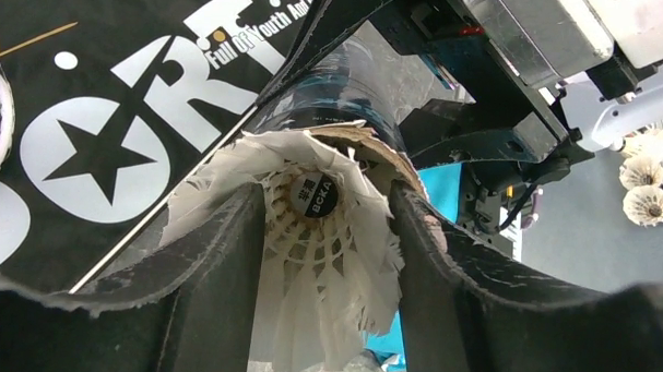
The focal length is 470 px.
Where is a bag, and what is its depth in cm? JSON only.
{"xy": [142, 44], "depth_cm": 41.1}
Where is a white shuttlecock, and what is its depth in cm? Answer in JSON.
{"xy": [647, 204], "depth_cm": 76.1}
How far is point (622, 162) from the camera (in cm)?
82.4
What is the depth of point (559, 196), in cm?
67.7
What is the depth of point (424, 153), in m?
0.235
